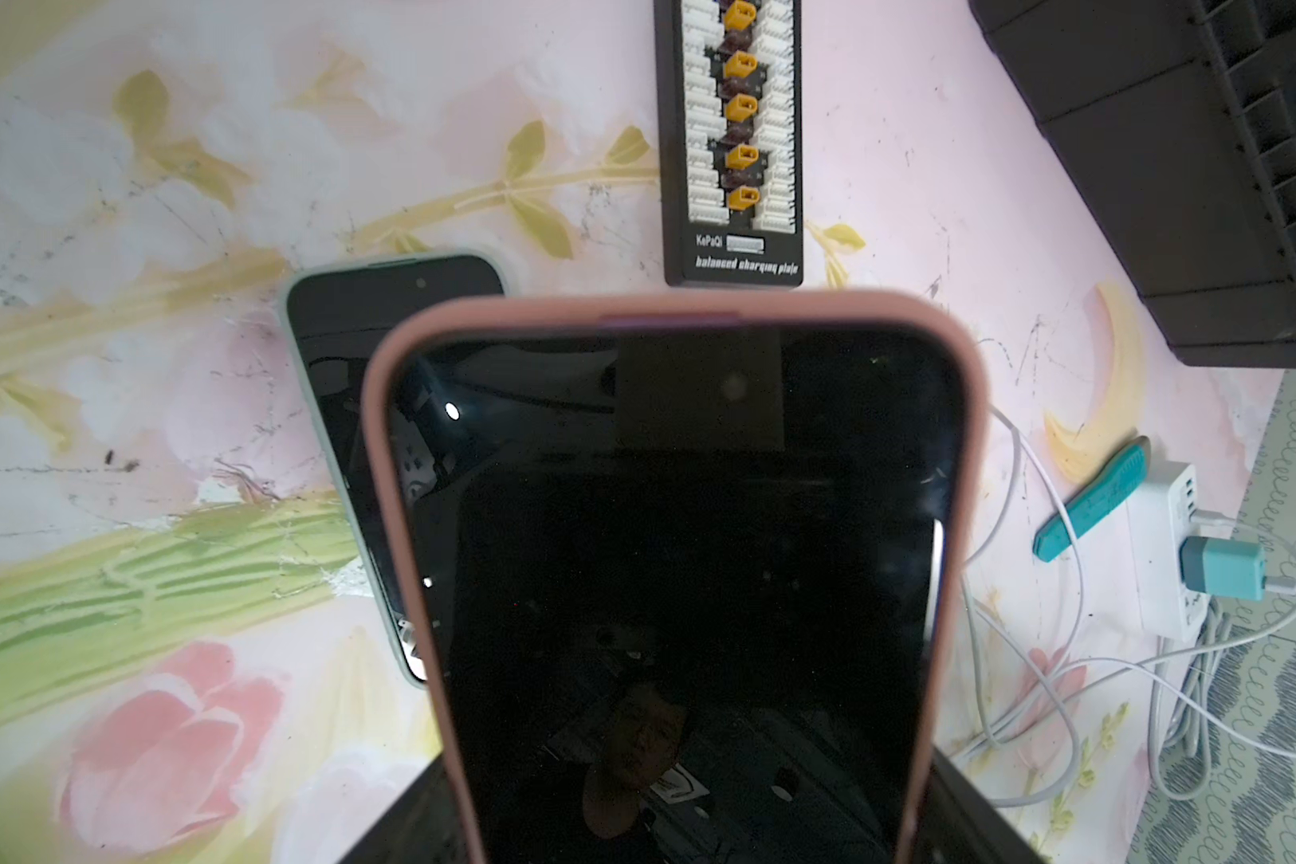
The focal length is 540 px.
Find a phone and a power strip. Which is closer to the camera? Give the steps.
Phone: at (349, 304), depth ≈ 18.6 cm
Power strip: at (1162, 506), depth ≈ 44.3 cm
Depths: 18.6 < 44.3
Closer: phone
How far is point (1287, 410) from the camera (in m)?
0.62
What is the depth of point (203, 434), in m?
0.18
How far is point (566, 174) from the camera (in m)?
0.22
